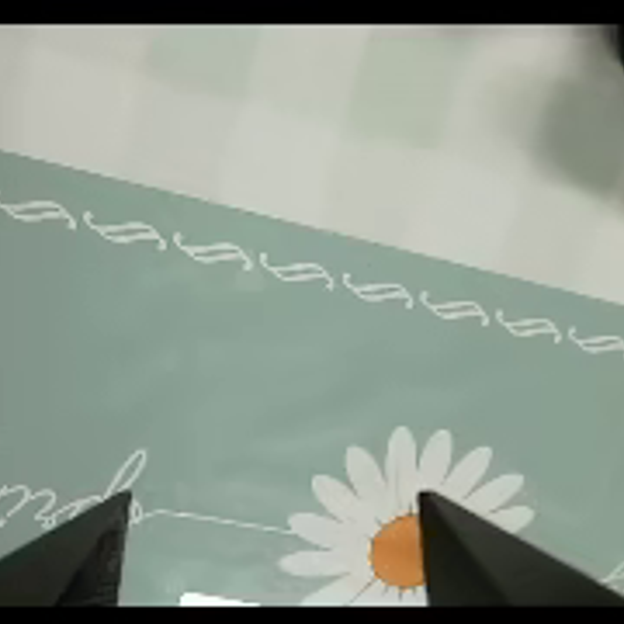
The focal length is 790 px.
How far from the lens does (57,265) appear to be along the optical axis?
0.312 m

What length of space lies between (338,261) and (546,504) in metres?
0.156

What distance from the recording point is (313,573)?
0.364 m

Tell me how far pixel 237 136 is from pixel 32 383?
0.427 ft

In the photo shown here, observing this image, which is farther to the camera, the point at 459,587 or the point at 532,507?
the point at 532,507

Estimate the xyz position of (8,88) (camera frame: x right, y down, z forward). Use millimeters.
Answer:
(-112, -82, 293)

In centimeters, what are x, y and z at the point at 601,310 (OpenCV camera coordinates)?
(12.7, 0.0, 35.8)

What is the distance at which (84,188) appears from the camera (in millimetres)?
307

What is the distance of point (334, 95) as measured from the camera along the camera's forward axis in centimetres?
31.5

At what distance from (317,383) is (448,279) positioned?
71 millimetres

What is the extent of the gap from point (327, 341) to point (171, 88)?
119 mm

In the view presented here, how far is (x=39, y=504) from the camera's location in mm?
334

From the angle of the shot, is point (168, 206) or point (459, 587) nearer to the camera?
point (459, 587)

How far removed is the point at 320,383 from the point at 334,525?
69 mm

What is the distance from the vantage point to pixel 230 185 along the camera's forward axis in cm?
31.6

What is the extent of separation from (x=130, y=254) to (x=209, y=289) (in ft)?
0.114

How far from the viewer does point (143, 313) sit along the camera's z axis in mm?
323

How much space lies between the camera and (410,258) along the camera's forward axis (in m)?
0.337

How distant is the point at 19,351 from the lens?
31.7cm

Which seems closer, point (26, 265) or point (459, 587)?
point (459, 587)

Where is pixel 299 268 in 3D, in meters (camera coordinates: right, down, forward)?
(-0.005, -0.018, 0.330)
